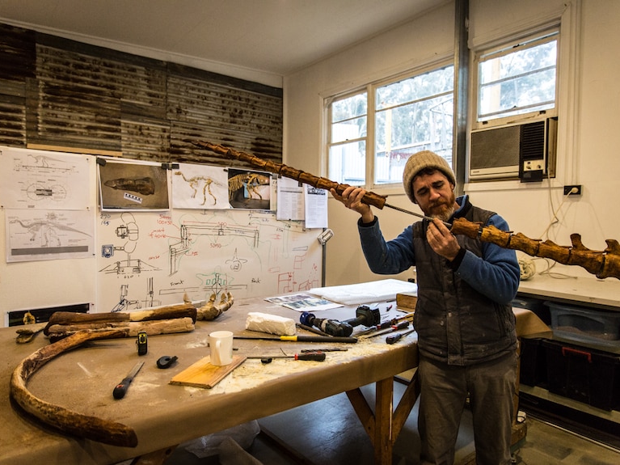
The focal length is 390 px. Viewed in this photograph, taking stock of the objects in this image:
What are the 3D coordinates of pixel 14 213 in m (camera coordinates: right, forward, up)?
(-1.98, 2.58, 0.12)

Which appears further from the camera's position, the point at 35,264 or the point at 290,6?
the point at 290,6

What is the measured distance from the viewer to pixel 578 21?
2.93 meters

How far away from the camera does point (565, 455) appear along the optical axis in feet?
7.23

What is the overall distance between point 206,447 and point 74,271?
5.55 feet

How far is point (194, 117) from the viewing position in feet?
16.4

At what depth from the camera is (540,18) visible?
3.11m

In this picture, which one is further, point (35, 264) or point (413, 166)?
point (35, 264)

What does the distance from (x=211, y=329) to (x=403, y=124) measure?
11.1 feet

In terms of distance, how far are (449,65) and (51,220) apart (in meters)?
3.72

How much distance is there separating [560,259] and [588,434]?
1.91 meters

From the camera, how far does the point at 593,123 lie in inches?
113

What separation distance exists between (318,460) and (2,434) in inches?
61.5

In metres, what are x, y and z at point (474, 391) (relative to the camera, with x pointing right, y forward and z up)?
(0.63, 1.50, -0.61)

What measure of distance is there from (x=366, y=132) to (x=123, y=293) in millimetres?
3180

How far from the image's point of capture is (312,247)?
4.37 meters

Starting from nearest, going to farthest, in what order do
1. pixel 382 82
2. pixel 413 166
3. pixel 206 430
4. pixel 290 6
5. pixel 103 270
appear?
pixel 206 430, pixel 413 166, pixel 103 270, pixel 290 6, pixel 382 82

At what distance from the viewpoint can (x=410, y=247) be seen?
5.69 feet

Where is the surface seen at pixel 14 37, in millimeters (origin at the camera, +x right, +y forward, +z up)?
(-3040, 3964, 2007)

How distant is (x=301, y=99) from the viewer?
5.53 meters

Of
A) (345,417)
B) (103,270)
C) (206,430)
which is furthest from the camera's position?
(103,270)

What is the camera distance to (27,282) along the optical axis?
2.66 meters

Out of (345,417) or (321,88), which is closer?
(345,417)
